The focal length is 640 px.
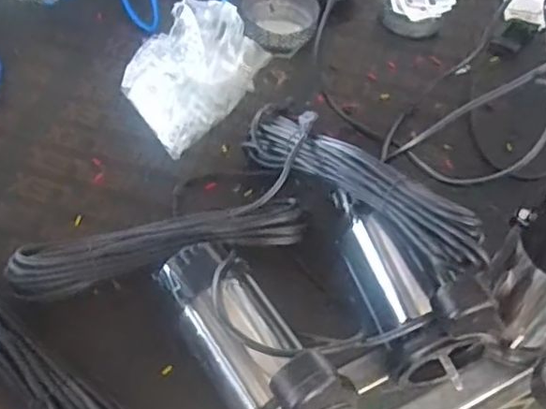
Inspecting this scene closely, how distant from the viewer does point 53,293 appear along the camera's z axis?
0.71 meters

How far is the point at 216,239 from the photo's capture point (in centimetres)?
72.0

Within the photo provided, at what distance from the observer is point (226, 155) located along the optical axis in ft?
2.88

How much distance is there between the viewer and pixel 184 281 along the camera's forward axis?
0.67 metres

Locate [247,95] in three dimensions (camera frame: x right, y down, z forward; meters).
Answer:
(-0.036, -0.155, 0.909)

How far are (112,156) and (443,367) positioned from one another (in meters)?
0.50

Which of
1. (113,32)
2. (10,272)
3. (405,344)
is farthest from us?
(113,32)

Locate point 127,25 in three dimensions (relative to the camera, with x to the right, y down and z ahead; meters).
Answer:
(-0.222, -0.273, 0.965)

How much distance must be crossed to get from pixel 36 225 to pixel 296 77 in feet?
1.43

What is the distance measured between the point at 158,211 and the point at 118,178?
0.264 feet

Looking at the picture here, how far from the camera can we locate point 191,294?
66.0cm

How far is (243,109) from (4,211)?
34.8 cm

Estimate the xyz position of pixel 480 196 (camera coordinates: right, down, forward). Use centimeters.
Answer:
(29.6, -1.2, 91.7)

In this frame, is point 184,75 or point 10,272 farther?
point 184,75

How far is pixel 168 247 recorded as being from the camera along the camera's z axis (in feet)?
2.36

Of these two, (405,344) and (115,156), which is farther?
(115,156)

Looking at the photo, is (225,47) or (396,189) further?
(225,47)

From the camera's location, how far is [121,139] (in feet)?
2.88

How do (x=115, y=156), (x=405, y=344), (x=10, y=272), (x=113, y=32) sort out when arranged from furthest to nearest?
(x=113, y=32) > (x=115, y=156) > (x=10, y=272) > (x=405, y=344)

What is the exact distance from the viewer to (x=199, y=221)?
73.8 centimetres

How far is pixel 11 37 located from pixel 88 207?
359mm

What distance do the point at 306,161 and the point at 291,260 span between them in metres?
0.12

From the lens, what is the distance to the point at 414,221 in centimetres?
66.4
